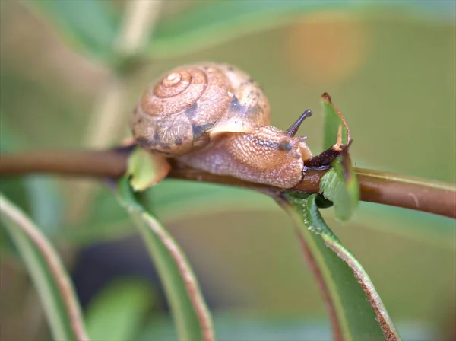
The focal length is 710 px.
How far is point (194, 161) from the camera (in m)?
0.086
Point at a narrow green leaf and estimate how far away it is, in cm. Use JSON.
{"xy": [342, 165], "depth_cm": 6.8}
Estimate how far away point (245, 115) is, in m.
0.083
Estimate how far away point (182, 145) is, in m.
0.082
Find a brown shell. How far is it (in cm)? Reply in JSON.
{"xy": [197, 107], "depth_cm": 8.3}
